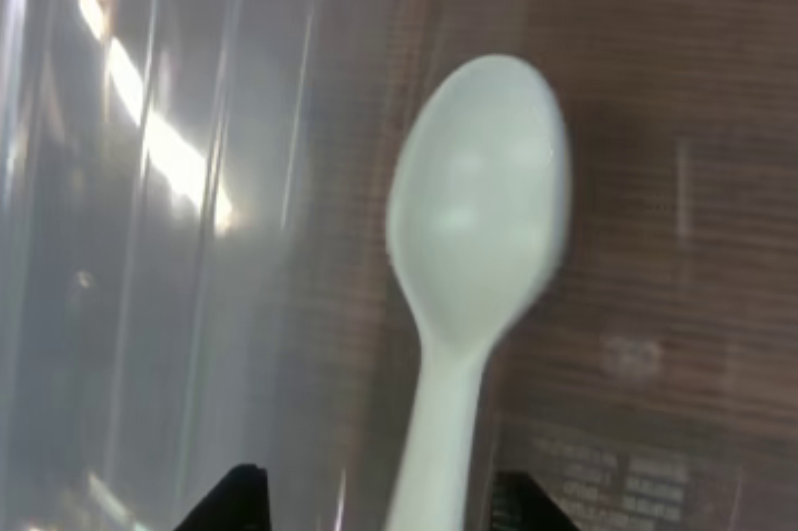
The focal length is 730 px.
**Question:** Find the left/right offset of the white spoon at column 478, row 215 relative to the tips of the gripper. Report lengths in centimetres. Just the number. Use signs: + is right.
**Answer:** +1.9

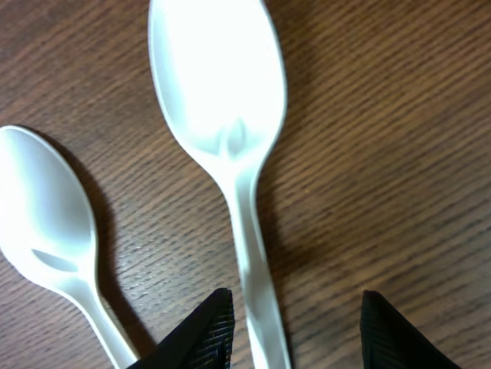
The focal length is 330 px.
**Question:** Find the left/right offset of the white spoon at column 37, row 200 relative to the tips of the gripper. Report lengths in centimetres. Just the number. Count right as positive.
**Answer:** -8.8

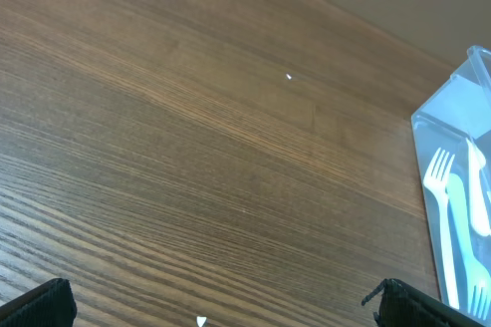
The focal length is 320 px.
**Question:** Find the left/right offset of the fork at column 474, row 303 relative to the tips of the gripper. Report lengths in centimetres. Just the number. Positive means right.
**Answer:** +19.5

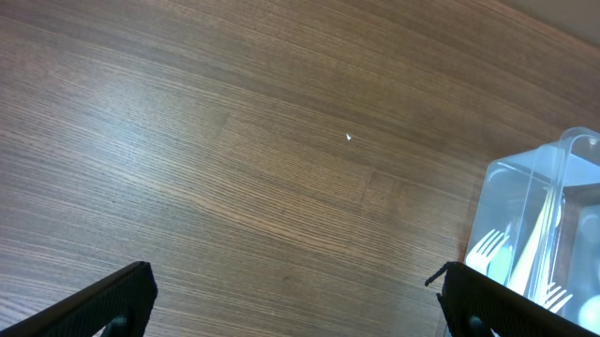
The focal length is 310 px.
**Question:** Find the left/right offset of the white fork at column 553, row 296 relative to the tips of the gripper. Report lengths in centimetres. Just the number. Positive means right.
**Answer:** +29.1

